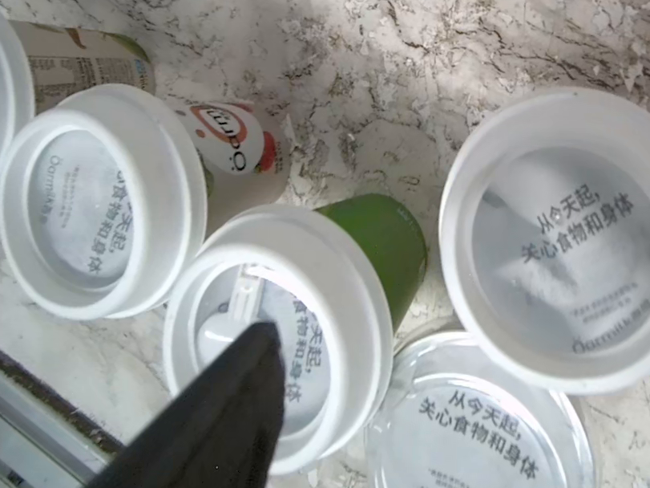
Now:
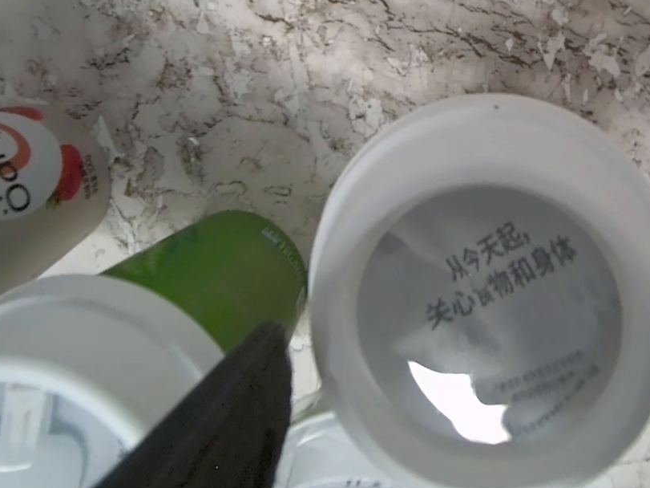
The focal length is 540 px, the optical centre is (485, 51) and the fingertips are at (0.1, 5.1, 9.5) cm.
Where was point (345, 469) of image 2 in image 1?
[457, 372]
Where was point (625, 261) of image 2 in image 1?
out of view
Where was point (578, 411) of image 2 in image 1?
[631, 332]
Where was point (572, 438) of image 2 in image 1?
[623, 351]
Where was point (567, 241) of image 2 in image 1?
[627, 197]
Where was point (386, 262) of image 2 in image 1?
[492, 213]
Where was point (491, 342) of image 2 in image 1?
[569, 279]
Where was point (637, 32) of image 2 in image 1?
out of view
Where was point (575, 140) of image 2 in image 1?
[637, 123]
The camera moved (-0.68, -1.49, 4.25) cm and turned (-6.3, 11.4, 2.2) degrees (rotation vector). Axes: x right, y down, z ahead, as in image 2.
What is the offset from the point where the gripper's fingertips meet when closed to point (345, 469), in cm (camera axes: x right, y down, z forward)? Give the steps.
Match in image 1: (457, 372)
Lens distortion: small
Without the rotation = (457, 372) rotated by (6.3, -11.4, -2.2) degrees = (362, 306)
Shift in y = 306 - 469 = -163 px
Pixels from centre = 306 - 51 = 255 px
Depth = (focal length * move down - pixels from centre * move ahead) / shift = (540 * (-1.49) - 255 * 4.25) / (-163) = (-804.6 - 1083.75) / (-163) = -1888.35 / (-163) = 11.6 cm
Right of the camera: about -3.0 cm
Down from the camera: about 8.4 cm
Offset = (right, down, depth) - fingertips = (-3.0, 8.4, 11.6) - (0.1, 5.1, 9.5) = (-3.1, 3.3, 2.1) cm
Between the fingers? no
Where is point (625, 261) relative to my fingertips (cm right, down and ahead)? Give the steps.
Match in image 1: out of view, so can't triangulate
Depth: about 9.2 cm
Right of the camera: about 2.4 cm
Down from the camera: about 3.3 cm
Offset = (right, down, depth) - fingertips = (2.4, 3.3, 9.2) - (0.1, 5.1, 9.5) = (2.3, -1.8, -0.3) cm
Between the fingers? maybe
